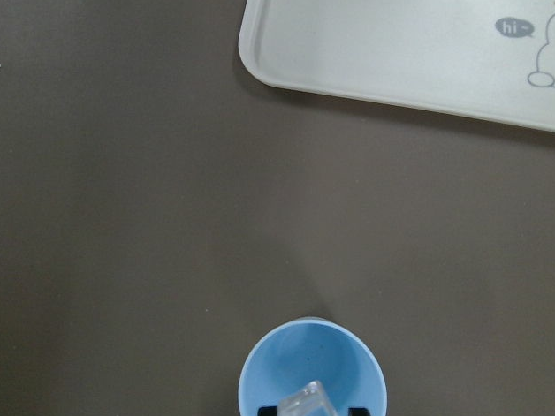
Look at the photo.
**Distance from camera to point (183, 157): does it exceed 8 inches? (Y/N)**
Y

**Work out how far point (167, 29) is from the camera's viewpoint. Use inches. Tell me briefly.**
Point (167, 29) appears at a camera distance of 13.0 inches.

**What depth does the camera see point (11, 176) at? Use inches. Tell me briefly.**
Looking through the camera, point (11, 176) is about 12.9 inches away.

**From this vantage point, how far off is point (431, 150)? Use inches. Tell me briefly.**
The scene depth at point (431, 150) is 11.9 inches.

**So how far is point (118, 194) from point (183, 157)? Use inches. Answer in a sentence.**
The vector from point (118, 194) to point (183, 157) has a length of 2.3 inches.

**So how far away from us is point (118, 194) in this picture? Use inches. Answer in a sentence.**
The estimated depth of point (118, 194) from the camera is 12.5 inches.

